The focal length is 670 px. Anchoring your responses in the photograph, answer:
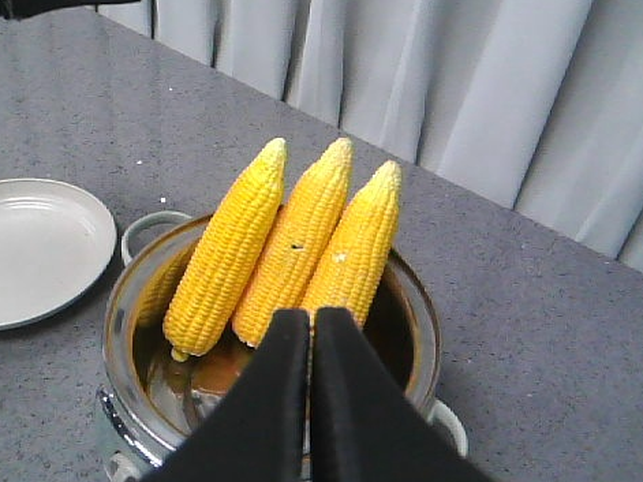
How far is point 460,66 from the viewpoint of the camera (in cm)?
74.7

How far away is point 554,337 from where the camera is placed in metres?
0.672

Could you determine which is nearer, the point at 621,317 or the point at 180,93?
the point at 621,317

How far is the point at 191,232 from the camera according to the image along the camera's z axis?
53.2cm

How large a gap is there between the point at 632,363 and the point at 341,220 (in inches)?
13.42

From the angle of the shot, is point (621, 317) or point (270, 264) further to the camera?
point (621, 317)

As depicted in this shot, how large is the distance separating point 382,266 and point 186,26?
60.2cm

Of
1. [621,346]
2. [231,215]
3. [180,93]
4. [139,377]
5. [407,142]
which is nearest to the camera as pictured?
[139,377]

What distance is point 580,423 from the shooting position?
60.5 centimetres

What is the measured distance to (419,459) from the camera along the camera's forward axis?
0.074 m

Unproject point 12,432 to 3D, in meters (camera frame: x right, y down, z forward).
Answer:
(-0.241, 0.149, 0.541)

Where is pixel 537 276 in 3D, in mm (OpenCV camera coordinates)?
(232, 38, 733)

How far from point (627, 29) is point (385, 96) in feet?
0.959

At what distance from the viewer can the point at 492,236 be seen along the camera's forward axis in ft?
2.528

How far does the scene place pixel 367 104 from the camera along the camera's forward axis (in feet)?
2.812

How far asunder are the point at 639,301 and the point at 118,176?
0.586 meters

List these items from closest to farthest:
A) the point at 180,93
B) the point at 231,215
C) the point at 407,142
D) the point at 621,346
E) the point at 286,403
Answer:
the point at 286,403 < the point at 231,215 < the point at 621,346 < the point at 407,142 < the point at 180,93

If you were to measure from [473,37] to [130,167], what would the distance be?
0.417 m

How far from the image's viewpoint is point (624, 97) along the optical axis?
660 millimetres

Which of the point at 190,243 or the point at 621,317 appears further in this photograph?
the point at 621,317

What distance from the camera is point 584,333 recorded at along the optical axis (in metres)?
0.681

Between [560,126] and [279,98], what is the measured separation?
38.9 centimetres

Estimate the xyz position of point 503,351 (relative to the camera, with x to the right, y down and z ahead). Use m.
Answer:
(0.172, 0.105, 0.653)
